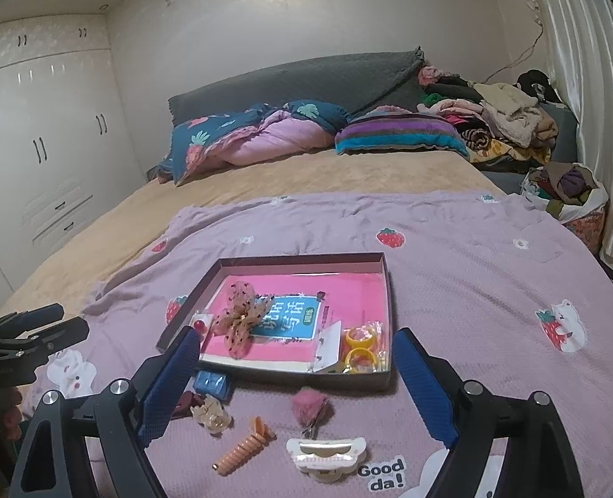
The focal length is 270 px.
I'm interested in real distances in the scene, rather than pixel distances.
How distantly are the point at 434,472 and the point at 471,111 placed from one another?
1.733 m

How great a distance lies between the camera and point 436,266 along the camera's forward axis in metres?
0.420

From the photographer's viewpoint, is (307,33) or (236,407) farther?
(307,33)

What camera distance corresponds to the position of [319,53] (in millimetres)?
1806

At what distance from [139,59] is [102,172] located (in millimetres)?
1250

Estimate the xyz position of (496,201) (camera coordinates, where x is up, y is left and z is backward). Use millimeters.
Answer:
(128, -496, -579)

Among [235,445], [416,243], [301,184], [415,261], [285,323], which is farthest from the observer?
[301,184]

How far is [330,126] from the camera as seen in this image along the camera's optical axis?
1.293 m

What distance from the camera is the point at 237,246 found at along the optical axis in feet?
1.922

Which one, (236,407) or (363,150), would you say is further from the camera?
(363,150)

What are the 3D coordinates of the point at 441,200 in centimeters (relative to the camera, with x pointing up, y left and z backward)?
(12.7, -34.9, -63.7)

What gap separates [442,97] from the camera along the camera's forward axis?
1.397 m

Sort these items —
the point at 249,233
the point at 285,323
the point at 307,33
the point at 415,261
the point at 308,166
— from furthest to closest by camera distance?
the point at 307,33, the point at 308,166, the point at 249,233, the point at 415,261, the point at 285,323

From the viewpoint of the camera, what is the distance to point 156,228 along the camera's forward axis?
33.29 inches

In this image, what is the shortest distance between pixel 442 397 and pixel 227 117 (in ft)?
5.406

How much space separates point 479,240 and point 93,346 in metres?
0.771

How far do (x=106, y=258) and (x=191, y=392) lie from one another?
714 millimetres

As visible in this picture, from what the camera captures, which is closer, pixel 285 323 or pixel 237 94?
pixel 285 323

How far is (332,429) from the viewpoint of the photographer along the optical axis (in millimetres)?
235

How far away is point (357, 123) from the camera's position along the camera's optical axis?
120.0 cm

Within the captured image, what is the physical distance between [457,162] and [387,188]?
432mm

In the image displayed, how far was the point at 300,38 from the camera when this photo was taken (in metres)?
1.756

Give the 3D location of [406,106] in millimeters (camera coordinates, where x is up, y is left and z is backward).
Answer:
(1068, -757, -1744)
